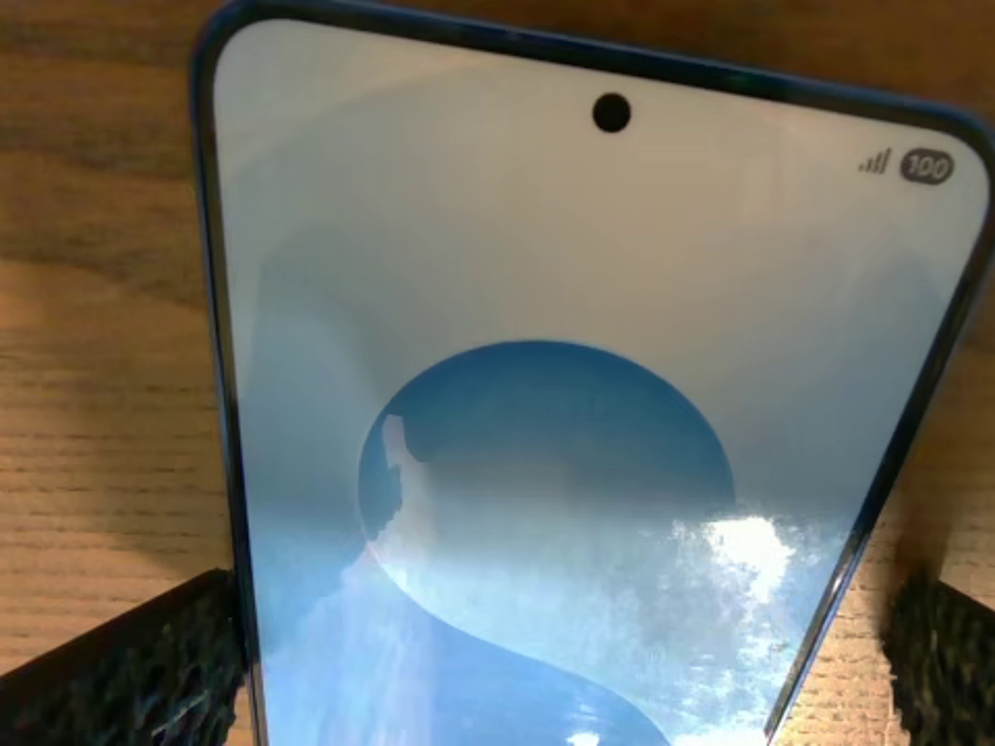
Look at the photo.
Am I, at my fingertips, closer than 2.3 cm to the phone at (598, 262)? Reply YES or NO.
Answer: NO
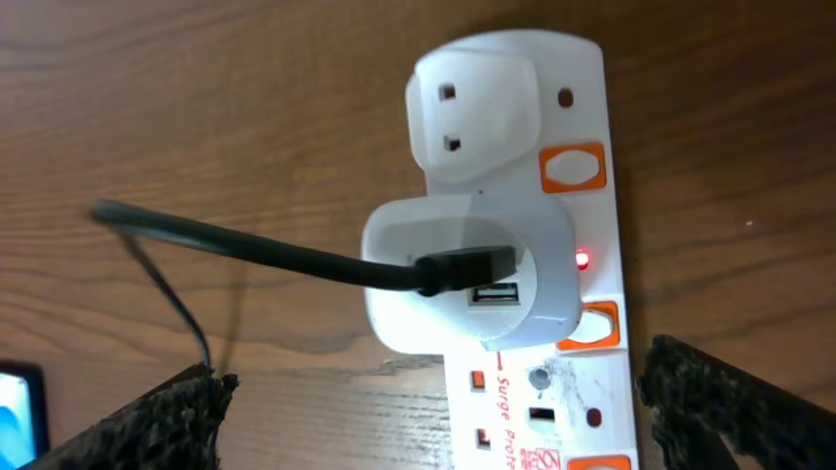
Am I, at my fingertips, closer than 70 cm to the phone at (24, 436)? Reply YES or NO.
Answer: YES
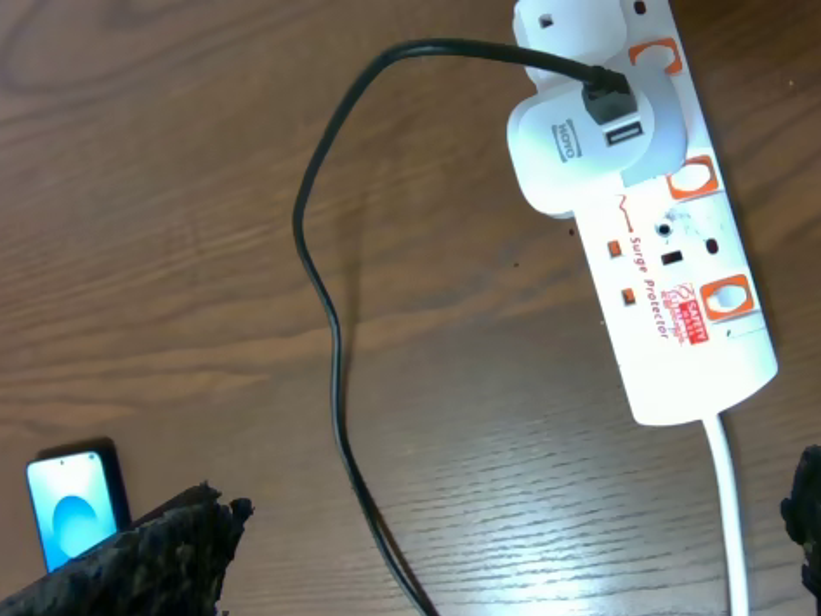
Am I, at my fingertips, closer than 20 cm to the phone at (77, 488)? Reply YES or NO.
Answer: NO
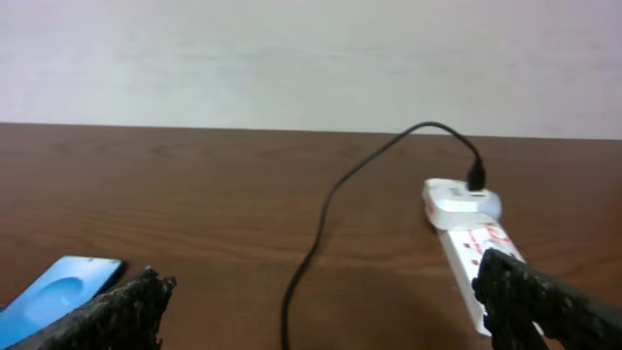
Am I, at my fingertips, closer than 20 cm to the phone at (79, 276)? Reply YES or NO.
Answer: NO
